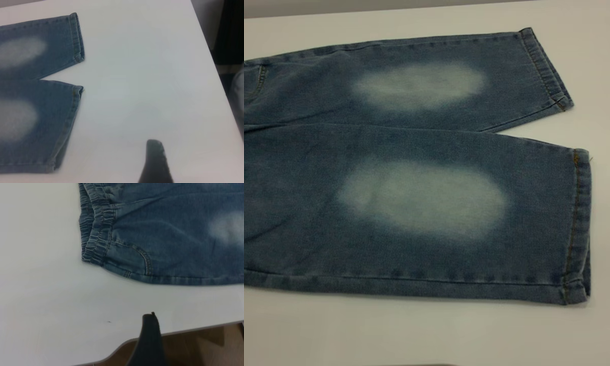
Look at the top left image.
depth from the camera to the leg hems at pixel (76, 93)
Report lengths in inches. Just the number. 19.9
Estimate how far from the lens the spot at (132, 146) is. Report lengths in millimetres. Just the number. 424
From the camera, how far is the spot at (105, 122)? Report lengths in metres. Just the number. 0.460
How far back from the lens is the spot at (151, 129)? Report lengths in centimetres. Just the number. 43.7
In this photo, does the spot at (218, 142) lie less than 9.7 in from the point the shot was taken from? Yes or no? No.
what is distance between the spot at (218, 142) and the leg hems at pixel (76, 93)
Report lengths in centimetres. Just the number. 29.6
